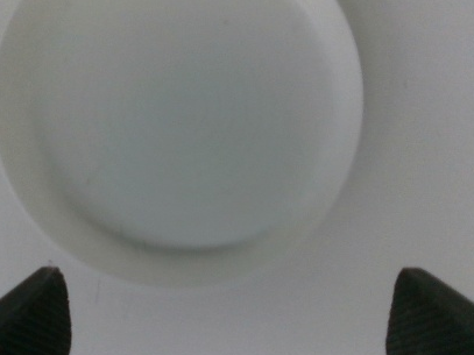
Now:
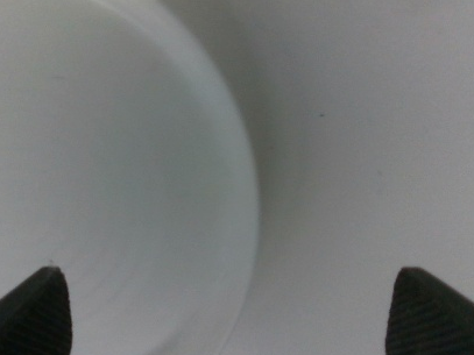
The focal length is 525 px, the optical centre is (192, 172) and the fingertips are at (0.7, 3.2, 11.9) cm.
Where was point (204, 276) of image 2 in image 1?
[292, 194]
